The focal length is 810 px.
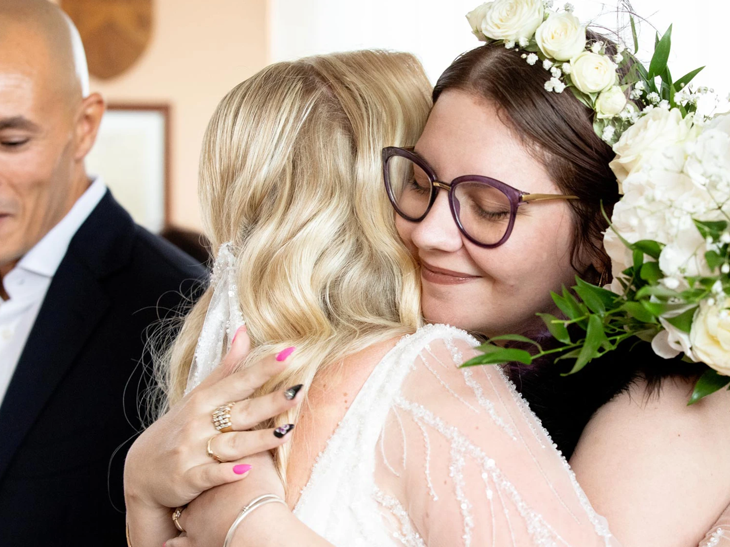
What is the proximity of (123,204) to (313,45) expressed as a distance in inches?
54.8

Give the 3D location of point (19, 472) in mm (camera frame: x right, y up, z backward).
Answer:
(-987, -571, -2390)

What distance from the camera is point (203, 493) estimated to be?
143cm

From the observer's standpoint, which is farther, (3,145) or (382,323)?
(3,145)

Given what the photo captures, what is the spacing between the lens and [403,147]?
1.61 m

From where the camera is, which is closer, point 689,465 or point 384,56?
point 689,465

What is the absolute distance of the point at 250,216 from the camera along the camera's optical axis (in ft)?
5.38

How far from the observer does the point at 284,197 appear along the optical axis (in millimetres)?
1588

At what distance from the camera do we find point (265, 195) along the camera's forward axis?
162cm

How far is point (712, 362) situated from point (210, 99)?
394 centimetres

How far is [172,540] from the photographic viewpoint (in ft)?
4.84

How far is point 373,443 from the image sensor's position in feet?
4.26

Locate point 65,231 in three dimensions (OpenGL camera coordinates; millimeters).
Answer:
(-960, 136, -2676)

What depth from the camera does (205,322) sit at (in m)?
1.64

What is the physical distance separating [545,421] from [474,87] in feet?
2.06

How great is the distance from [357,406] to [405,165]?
20.8 inches

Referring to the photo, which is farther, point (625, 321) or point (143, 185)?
point (143, 185)

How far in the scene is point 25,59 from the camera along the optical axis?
2.59 meters

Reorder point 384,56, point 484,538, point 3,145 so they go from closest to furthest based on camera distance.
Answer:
point 484,538
point 384,56
point 3,145

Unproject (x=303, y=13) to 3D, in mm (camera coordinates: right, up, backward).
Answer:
(-339, 1453, -4574)

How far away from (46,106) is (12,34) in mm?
234

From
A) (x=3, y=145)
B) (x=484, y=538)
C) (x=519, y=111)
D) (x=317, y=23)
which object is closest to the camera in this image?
(x=484, y=538)

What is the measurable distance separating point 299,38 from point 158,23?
0.79m
